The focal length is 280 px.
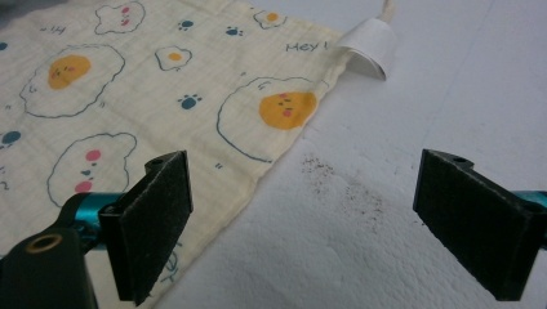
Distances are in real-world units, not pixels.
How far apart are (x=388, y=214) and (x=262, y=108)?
3.98 inches

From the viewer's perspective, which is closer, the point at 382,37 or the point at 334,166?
the point at 334,166

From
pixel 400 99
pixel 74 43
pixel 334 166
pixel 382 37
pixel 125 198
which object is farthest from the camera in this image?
pixel 74 43

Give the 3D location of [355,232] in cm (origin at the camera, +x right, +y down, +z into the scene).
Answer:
(4.0, 3.8, 13.5)

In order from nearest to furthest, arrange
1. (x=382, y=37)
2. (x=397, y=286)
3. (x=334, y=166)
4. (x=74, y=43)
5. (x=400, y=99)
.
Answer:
(x=397, y=286)
(x=334, y=166)
(x=400, y=99)
(x=382, y=37)
(x=74, y=43)

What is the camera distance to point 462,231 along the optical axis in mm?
77

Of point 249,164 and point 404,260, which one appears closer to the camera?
point 404,260

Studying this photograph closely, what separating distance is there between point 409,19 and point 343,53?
0.079 m

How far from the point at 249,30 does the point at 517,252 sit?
0.782 feet

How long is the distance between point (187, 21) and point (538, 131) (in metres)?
0.279

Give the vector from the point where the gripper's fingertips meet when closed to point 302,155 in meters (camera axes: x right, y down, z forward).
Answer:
(0.008, -0.008, 0.052)

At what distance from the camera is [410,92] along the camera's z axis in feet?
0.623

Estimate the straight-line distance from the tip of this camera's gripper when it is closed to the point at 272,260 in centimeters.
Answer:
4.6

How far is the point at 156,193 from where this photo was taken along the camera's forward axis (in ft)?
0.260

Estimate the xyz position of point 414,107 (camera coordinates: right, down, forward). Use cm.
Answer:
(9.2, -3.1, 18.1)

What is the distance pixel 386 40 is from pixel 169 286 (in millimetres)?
214

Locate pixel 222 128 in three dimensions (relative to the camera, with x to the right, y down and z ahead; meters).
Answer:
(-0.032, -0.017, 0.180)

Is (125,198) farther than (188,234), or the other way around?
(188,234)

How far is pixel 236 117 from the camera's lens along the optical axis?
0.185 meters

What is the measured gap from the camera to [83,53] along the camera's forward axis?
0.240 metres

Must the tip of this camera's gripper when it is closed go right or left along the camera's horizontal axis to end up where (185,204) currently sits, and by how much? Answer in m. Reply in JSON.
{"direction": "left", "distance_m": 0.040}

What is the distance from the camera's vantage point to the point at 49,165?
17.1 cm

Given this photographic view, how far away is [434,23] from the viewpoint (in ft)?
0.773

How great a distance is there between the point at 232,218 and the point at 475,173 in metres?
0.105

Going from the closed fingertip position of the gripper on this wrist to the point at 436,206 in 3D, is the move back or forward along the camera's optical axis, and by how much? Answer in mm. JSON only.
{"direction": "back", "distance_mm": 25}

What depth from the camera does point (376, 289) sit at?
0.121 m

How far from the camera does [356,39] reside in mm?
207
